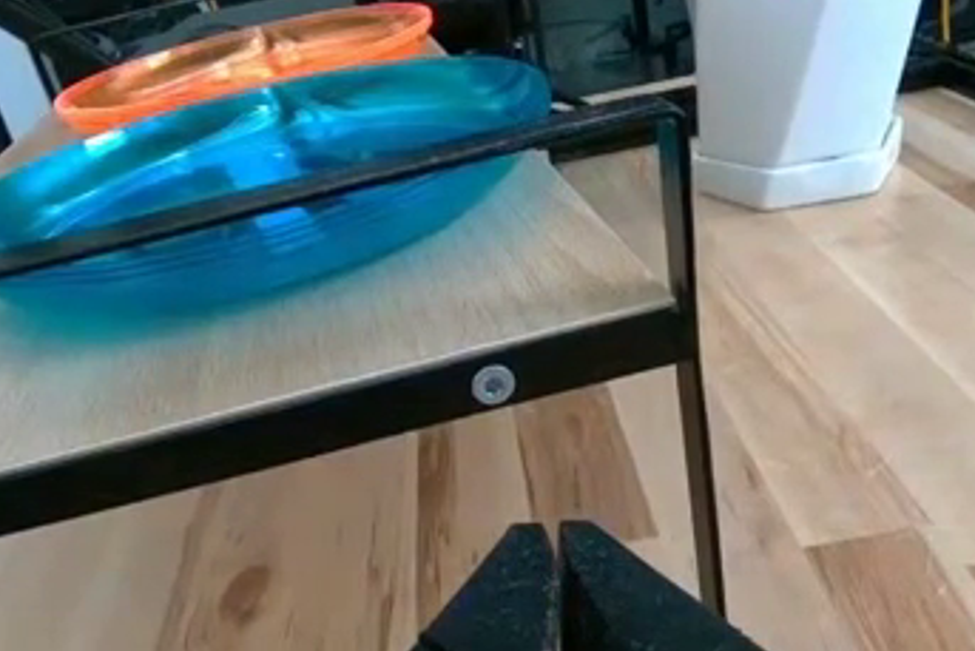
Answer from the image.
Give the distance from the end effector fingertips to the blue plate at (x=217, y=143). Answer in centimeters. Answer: 20.5 cm
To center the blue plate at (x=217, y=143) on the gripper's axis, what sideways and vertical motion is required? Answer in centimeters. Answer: left by 8.4 cm, up by 3.1 cm
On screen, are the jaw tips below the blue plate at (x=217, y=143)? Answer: yes
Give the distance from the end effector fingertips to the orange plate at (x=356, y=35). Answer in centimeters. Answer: 36.7 cm
